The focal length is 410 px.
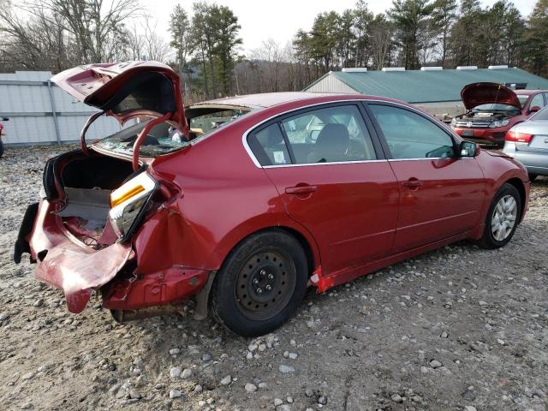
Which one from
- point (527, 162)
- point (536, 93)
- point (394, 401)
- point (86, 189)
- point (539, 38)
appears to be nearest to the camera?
point (394, 401)

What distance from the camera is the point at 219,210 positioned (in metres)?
2.39

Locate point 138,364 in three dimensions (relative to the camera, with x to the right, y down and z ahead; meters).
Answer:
(-0.84, 0.99, 2.52)

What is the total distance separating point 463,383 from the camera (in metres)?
2.36

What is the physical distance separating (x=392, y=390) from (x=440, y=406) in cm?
26

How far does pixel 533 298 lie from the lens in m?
3.32

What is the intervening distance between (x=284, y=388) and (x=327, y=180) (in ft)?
4.48

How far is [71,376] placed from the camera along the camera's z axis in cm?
242

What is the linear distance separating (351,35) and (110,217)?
162ft

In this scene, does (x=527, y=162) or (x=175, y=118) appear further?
(x=527, y=162)

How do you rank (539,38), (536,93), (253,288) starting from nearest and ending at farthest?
(253,288)
(536,93)
(539,38)

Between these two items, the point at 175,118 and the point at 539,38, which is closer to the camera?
the point at 175,118

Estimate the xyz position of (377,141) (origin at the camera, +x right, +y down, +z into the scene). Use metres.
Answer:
(0.82, -0.51, 3.24)

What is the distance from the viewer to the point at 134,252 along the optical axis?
2.29m

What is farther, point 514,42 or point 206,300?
point 514,42

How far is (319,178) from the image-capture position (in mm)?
2809

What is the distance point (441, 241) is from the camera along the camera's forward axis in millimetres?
3826

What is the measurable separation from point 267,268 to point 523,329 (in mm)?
1894

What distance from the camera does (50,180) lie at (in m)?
3.19

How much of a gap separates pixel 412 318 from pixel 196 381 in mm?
1625

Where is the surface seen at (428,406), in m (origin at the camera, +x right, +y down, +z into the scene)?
(0.84, 1.09, 2.20)

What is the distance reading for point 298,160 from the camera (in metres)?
2.80

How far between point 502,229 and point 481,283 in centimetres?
108
